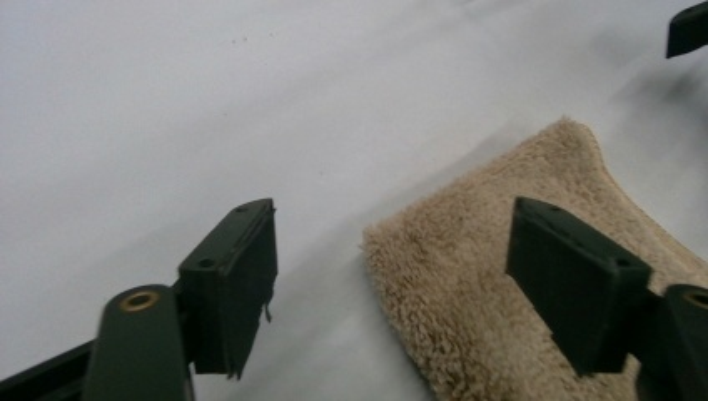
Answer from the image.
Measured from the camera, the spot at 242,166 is 0.152 meters away.
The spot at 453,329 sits 0.125 meters from the camera.
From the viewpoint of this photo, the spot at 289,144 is 0.162 meters away.
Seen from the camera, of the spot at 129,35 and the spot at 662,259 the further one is the spot at 129,35.
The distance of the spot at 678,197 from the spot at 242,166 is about 0.218 meters.
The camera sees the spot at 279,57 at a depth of 0.188 meters.
